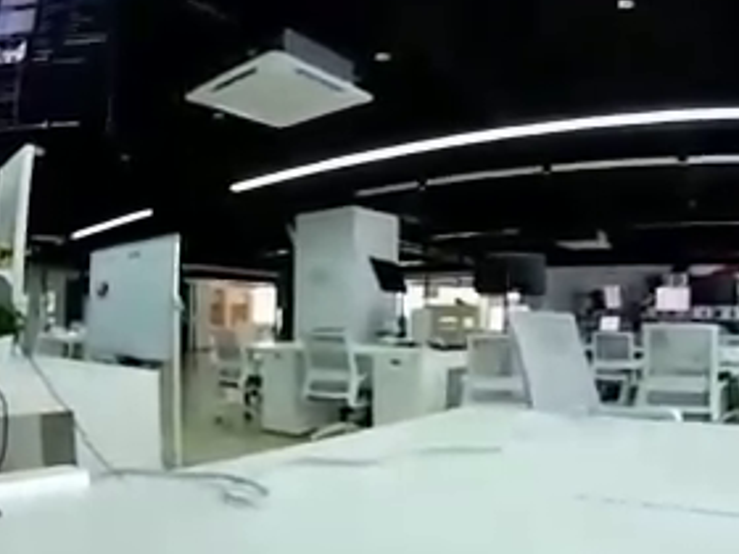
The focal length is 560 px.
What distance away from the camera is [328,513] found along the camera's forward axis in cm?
52.3

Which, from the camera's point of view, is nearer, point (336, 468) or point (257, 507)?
point (257, 507)

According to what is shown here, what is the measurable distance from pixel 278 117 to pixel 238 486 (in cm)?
369.7

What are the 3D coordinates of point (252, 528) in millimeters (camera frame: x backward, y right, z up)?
(-464, -108, -229)

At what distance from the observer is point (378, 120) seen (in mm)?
4532

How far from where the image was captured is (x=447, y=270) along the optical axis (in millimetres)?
5215

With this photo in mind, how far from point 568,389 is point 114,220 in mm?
4575

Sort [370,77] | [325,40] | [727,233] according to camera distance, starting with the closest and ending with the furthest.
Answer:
[325,40]
[370,77]
[727,233]

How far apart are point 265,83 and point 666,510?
134.29 inches

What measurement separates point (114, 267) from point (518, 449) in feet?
8.59

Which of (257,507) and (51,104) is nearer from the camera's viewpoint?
(257,507)

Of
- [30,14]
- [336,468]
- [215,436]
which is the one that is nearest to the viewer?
[336,468]

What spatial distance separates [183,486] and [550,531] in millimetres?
404

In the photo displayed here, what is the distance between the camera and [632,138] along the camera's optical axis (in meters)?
4.46

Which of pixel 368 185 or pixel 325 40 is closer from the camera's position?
pixel 325 40

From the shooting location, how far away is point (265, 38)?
3096 mm

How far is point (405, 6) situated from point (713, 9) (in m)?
1.84

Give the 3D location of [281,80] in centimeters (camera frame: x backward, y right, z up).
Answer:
(-336.9, -55.3, 126.5)

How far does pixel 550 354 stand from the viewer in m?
1.61

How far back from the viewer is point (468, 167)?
15.940 feet

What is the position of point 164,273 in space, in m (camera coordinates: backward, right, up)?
(-2.491, -0.956, 0.034)

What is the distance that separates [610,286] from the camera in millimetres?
5149

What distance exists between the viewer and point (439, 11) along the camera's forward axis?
3023 millimetres
